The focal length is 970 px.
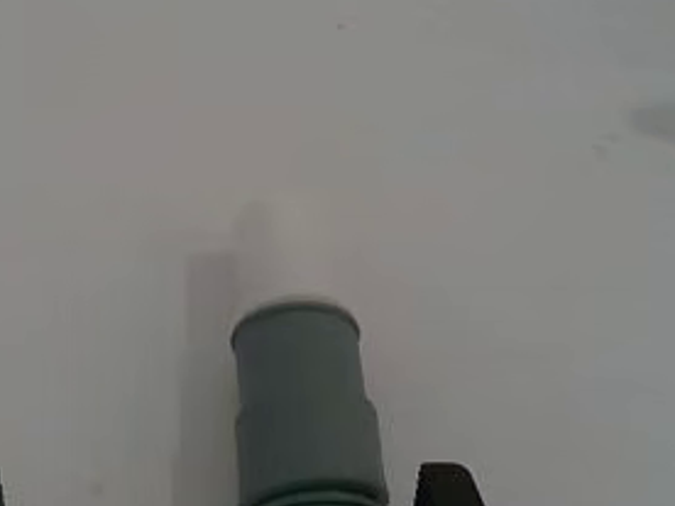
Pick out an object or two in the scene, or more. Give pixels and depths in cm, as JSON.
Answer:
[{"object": "smooth cuff", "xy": [306, 372], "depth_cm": 17.4}]

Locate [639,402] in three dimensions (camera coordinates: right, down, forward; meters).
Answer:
(0.061, 0.031, 0.206)

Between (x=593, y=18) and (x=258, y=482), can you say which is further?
(x=593, y=18)

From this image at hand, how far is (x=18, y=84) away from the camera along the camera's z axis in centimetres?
24.1

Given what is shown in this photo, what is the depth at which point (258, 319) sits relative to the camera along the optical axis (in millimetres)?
183

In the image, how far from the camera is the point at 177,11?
0.854ft

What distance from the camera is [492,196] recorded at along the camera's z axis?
0.765 ft

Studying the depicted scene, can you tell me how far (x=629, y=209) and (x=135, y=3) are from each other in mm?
134

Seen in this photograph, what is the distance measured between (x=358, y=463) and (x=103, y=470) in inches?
2.12

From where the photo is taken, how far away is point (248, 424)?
0.172 m

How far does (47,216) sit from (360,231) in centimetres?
7.2

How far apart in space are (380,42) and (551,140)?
0.050m

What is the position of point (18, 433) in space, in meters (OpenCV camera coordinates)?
(-0.065, 0.036, 0.187)

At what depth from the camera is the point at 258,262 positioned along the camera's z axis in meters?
0.194

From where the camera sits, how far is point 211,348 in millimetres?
203

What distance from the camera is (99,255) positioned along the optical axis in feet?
0.702

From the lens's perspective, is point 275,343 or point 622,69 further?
point 622,69
